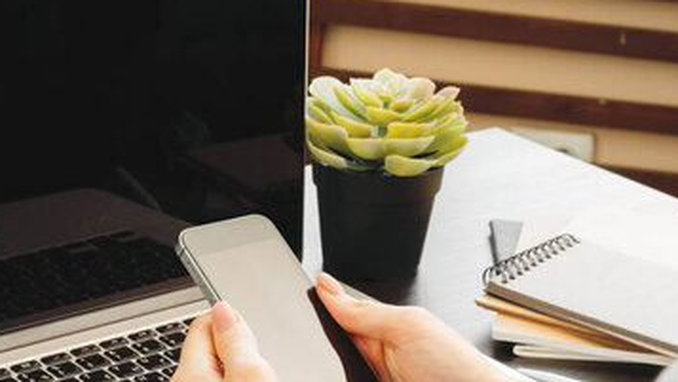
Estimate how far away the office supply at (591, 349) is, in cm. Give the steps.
Edge pixels: (491, 325), (662, 365)
Actual span ~ 14.8 cm
Span in the image = sqrt((662 - 491)**2 + (365 - 325)**2) = 176 px
Focal length ~ 1250 px
Depth = focal length * actual span / span in the image = 1250 * 14.8 / 176 = 105.1 cm
